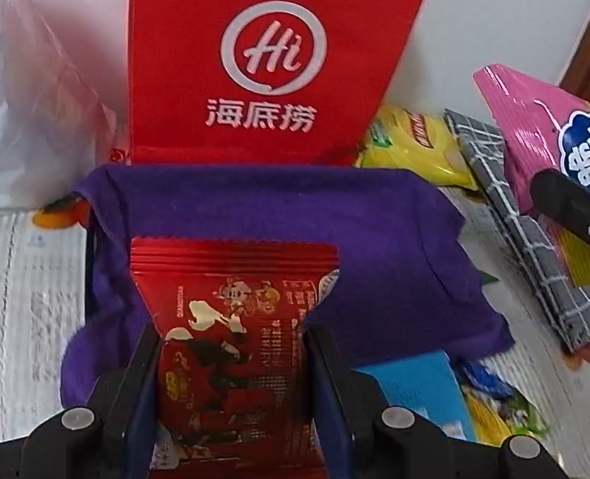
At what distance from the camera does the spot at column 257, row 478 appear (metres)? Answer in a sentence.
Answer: The z-distance from the camera to the spot at column 257, row 478 is 0.100 metres.
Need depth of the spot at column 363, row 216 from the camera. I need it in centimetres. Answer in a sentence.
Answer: The camera is separated from the spot at column 363, row 216 by 44.2 centimetres.
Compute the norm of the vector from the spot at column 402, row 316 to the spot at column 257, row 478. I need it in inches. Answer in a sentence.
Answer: The 3D distance between the spot at column 402, row 316 and the spot at column 257, row 478 comes to 11.5 inches.
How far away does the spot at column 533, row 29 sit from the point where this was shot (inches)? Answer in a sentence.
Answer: The spot at column 533, row 29 appears at a camera distance of 20.6 inches.
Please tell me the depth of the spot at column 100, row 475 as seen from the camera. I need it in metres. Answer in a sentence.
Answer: The distance from the camera to the spot at column 100, row 475 is 0.062 metres.
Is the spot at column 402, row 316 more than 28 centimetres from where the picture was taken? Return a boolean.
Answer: true
